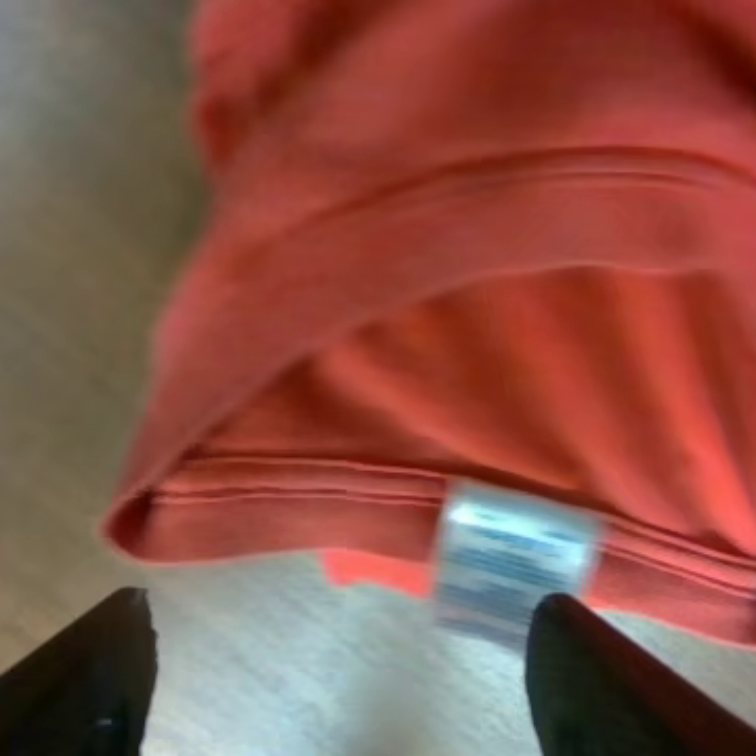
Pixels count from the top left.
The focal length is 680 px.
Input: teleop check: sideways distance from claw to the ribbed red cloth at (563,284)?
Output: 50 mm to the right or so.
Input: how far is the ribbed red cloth in front of gripper along the direction its pointing
Output: 78 mm ahead.
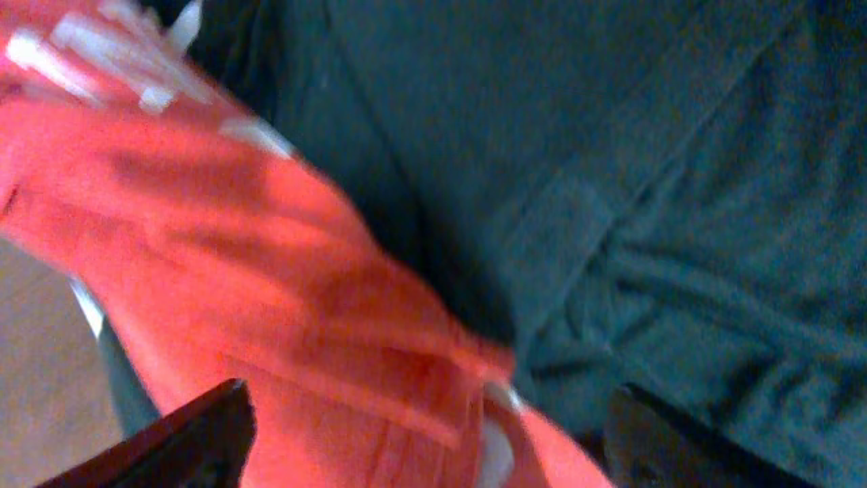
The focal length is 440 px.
Input: teleop check: sideways distance from claw to the dark garment at (594,155)?
Output: 53 mm to the right or so.
Input: how far is the dark garment at (594,155) in front of gripper along the direction its pointing
Output: 70 mm ahead.
